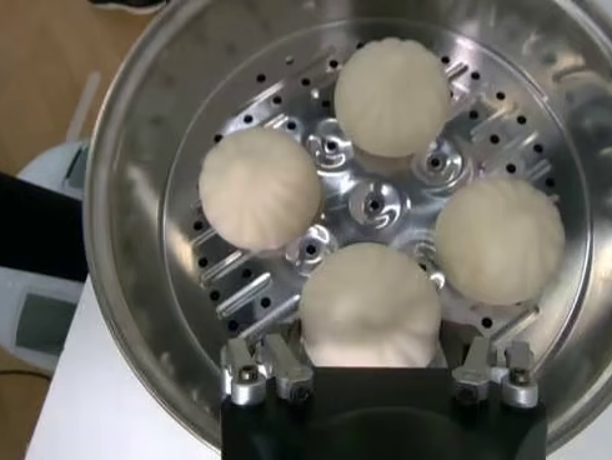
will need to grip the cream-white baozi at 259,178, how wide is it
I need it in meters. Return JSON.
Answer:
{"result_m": 0.072}
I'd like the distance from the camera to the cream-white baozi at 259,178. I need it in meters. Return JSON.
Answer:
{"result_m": 0.227}
